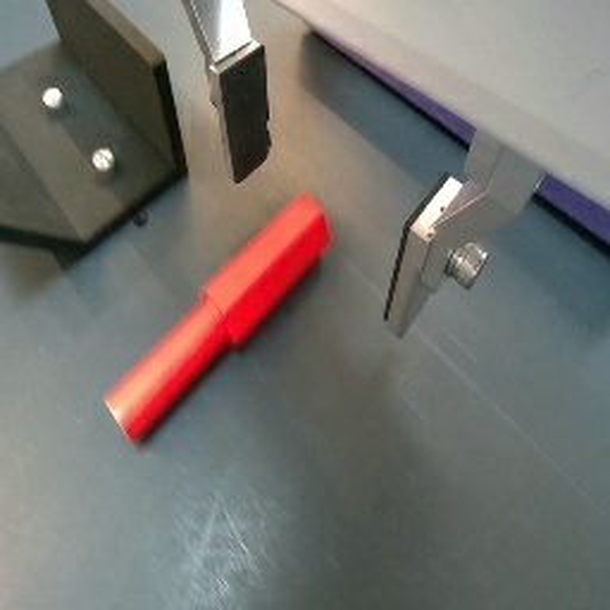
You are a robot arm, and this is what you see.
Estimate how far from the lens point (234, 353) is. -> 153 mm
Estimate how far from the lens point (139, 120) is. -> 188 mm
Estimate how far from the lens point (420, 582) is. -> 122 mm
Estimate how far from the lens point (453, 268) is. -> 105 mm
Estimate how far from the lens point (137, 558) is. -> 122 mm
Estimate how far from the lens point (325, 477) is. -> 134 mm
